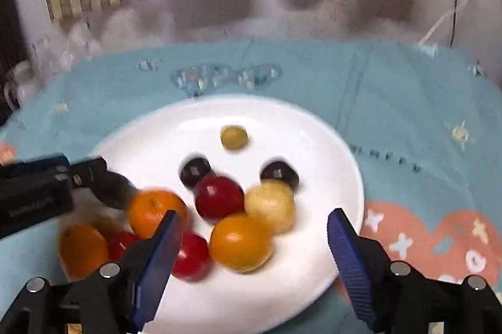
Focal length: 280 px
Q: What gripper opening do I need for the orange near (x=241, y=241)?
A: 0.041 metres
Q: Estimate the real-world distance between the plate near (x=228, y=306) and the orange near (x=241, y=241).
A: 0.046 metres
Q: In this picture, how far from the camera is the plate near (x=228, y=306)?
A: 0.158 metres
